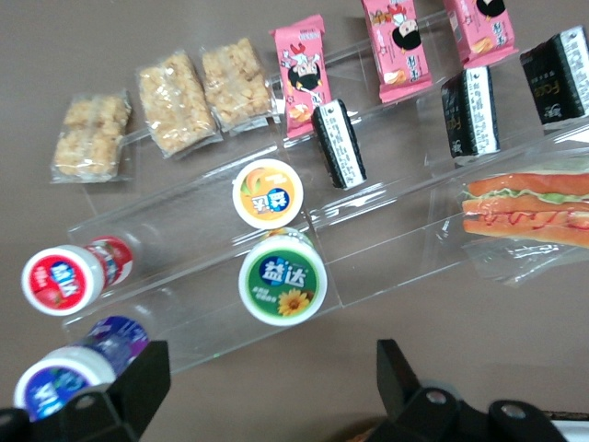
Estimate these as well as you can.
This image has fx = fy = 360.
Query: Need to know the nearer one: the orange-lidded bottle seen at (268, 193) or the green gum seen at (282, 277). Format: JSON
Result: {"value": "green gum"}
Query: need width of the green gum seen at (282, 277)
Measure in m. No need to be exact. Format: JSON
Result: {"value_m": 0.06}
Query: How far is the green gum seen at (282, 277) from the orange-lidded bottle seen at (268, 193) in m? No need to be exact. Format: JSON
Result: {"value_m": 0.08}
